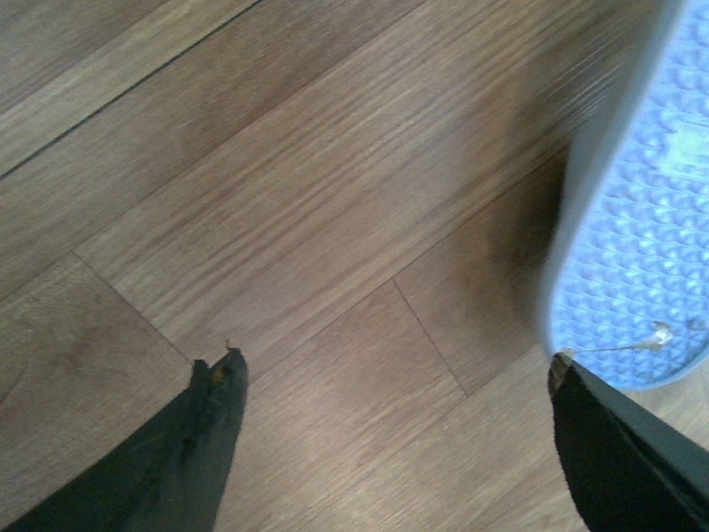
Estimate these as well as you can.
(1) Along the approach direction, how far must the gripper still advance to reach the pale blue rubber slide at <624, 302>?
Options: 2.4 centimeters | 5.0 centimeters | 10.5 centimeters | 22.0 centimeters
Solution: 10.5 centimeters
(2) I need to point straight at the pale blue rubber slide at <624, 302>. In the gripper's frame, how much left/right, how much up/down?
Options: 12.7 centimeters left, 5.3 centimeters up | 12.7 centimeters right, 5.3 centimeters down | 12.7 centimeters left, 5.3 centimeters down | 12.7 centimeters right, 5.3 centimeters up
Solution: 12.7 centimeters right, 5.3 centimeters down
